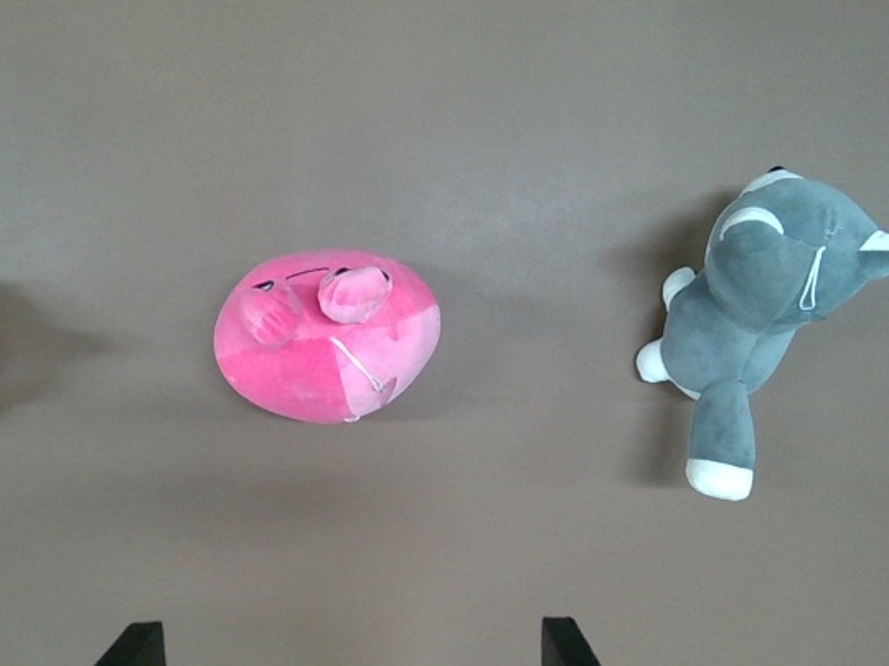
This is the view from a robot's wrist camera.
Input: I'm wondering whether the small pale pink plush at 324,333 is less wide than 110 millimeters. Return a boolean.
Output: False
